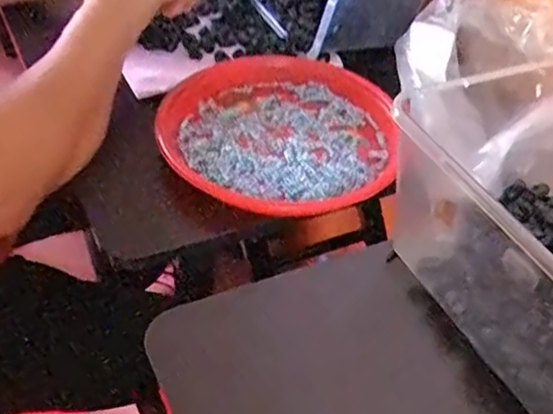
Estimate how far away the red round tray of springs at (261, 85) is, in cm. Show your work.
Edge pixels: (155, 135), (397, 135)
Real size ~ 24.4 cm
Size in pixels = 397 - 155 = 242 px
Focal length ~ 620 px
Distance from the camera = focal length * real size / size in pixels = 620 * 24.4 / 242 = 62.5 cm
